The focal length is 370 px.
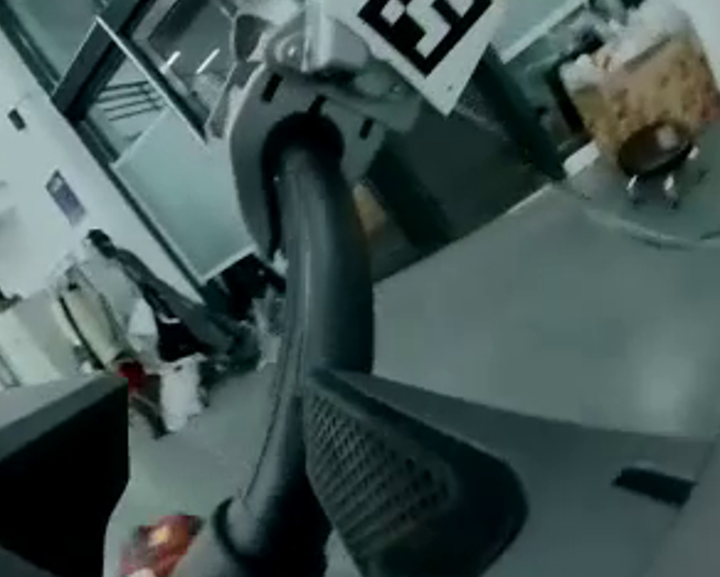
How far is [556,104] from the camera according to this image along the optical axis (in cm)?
206.8

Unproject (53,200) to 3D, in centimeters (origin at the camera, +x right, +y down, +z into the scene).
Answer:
(-254.5, -64.2, 237.8)

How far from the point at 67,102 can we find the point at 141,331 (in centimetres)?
203.5

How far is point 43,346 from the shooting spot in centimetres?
284.0

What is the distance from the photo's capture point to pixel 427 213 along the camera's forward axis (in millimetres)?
2485

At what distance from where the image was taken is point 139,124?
2.390 meters

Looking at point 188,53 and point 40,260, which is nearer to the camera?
point 188,53

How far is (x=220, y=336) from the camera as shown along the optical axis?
261.1 centimetres

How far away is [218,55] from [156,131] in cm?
80.9

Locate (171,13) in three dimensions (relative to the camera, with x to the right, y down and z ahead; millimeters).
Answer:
(-1147, -1817, 1809)

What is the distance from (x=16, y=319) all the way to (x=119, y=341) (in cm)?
153.2

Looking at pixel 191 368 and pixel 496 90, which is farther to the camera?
pixel 191 368

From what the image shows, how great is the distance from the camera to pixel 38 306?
286.2 cm

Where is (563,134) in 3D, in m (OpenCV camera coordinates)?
(1.252, -0.828, 2.132)

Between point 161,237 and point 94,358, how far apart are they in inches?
46.14

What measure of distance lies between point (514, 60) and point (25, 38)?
12.995ft

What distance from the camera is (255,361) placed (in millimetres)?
2750

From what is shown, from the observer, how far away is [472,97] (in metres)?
2.037

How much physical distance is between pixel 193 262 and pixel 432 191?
6.503ft

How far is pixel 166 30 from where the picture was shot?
1878mm
